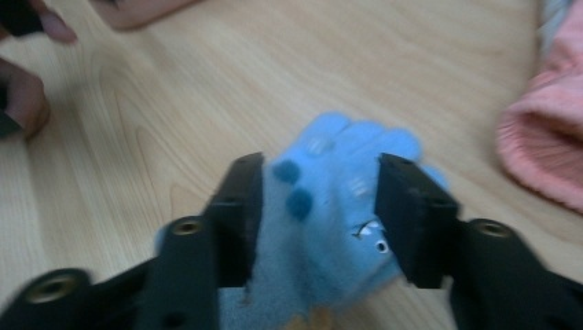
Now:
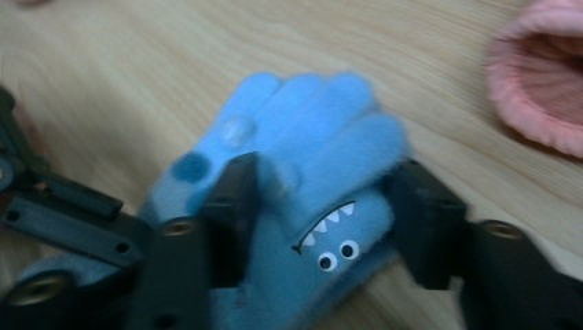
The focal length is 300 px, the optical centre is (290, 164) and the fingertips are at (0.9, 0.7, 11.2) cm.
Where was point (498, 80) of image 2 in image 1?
[504, 140]
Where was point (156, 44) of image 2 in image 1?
[231, 75]
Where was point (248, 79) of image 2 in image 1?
[323, 114]
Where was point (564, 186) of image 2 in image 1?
[548, 222]
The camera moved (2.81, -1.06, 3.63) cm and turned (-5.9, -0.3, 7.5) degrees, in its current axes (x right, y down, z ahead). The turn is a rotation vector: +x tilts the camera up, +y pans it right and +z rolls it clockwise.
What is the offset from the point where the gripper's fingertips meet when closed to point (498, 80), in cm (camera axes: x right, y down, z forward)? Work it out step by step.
Match in image 1: (504, 140)
Lens distortion: small
Without the rotation = (504, 140) rotated by (5.9, 0.3, -7.5) degrees = (503, 80)
Shift in x = 503 - 498 = 5 px, too small to triangulate
Depth ~ 9.9 cm
Right of the camera = (x - centre x) * depth / focal length = (498 - 290) * 9.9 / 300 = 6.9 cm
Down from the camera = (y - centre y) * depth / focal length = (80 - 164) * 9.9 / 300 = -2.8 cm
From the fingertips = (right, down, depth) - fingertips = (6.9, -2.8, 9.9) - (0.9, 0.7, 11.2) = (6.0, -3.5, -1.3) cm
Between the fingers? no
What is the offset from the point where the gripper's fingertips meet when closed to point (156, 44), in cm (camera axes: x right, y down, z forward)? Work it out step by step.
Match in image 1: (231, 75)
Lens distortion: small
Without the rotation = (231, 75) rotated by (5.9, 0.3, -7.5) degrees = (217, 49)
Shift in x = 217 - 156 = 61 px
Pixels from centre = 217 - 290 = -73 px
Depth = (focal length * move right - pixels from centre * move ahead) / shift = (300 * 2.81 - (-73) * 3.63) / 61 = (843 - (-264.99)) / 61 = 1107.99 / 61 = 18.2 cm
Right of the camera ~ -8.3 cm
Down from the camera ~ -7.3 cm
From the fingertips = (right, down, depth) - fingertips = (-8.3, -7.3, 18.2) - (0.9, 0.7, 11.2) = (-9.2, -8.0, 7.0) cm
Between the fingers? no
